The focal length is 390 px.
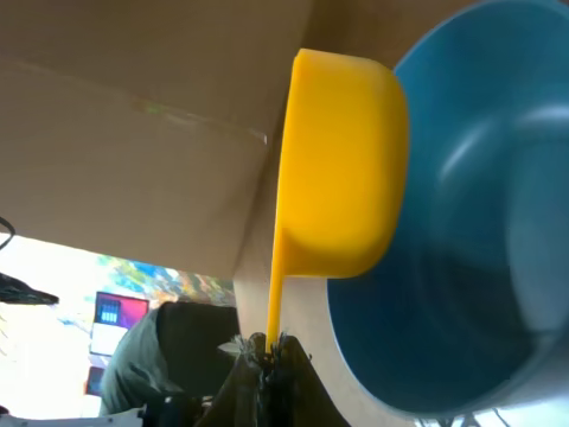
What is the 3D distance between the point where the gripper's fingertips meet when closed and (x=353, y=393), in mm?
308

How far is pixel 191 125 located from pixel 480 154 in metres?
0.782

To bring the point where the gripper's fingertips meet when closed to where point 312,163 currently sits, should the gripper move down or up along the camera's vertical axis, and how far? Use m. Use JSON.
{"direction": "up", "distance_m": 0.047}

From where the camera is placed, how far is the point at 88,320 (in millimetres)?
2669

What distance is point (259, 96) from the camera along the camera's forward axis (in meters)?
0.916

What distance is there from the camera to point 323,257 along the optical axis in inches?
3.89

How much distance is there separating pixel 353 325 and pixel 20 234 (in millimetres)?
996

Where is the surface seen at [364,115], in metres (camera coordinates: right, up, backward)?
(0.021, 0.026, -0.101)

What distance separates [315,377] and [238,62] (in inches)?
35.49

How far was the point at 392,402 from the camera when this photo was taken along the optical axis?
15.0 centimetres

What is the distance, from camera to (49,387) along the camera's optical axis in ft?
9.107

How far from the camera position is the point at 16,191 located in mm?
892

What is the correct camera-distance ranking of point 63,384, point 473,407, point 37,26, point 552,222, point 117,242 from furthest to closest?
point 63,384 → point 117,242 → point 37,26 → point 552,222 → point 473,407

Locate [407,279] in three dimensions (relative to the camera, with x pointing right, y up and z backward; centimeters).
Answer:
(7.4, -4.0, -23.4)

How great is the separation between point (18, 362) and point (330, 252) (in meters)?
3.364

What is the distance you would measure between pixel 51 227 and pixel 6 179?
145 millimetres

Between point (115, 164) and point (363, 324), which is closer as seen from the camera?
point (363, 324)

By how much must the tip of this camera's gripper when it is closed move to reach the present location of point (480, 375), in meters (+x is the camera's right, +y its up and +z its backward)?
(0.087, -0.036, -0.073)

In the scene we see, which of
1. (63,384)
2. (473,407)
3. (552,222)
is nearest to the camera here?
(473,407)

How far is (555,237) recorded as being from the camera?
0.552 ft

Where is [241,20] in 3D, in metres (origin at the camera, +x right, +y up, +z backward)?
(-0.096, 0.431, -0.854)

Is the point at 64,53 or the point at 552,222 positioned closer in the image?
the point at 552,222

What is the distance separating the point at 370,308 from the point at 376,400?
0.069 meters

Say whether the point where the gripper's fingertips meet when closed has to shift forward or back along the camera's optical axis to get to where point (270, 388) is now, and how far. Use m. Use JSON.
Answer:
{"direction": "back", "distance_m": 0.020}

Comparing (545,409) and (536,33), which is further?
(545,409)

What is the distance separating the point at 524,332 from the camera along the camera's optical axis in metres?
0.172

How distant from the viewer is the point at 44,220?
3.036ft
